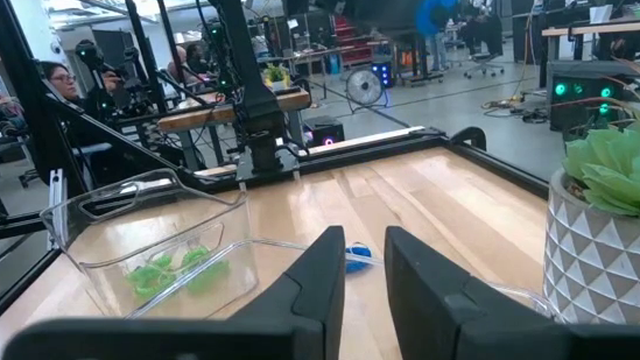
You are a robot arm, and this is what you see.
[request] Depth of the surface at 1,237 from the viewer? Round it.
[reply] 78cm
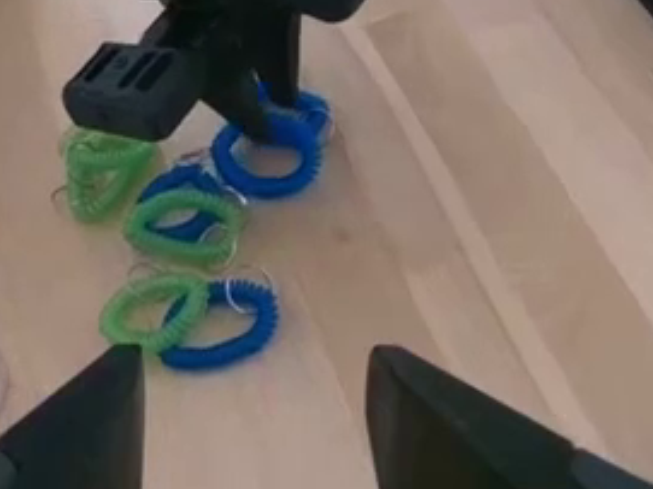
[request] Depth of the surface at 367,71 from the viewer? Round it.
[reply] 49cm
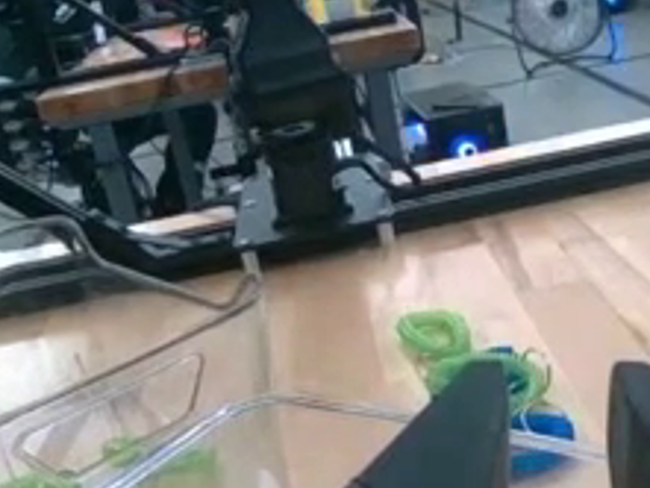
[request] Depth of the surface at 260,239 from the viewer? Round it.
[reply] 80cm
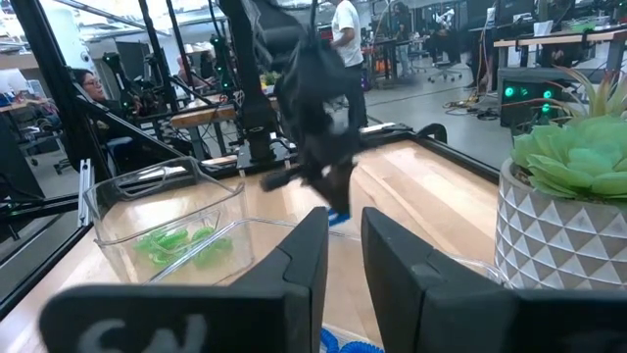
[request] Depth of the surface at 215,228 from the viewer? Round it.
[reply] 38cm
